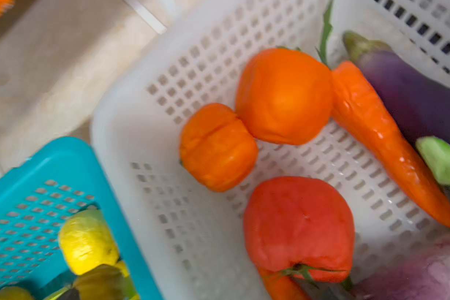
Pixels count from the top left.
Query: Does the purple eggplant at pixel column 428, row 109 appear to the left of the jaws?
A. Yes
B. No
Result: B
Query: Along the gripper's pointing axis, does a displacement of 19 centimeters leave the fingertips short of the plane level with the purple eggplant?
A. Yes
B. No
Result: B
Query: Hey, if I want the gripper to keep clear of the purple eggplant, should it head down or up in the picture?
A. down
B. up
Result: A
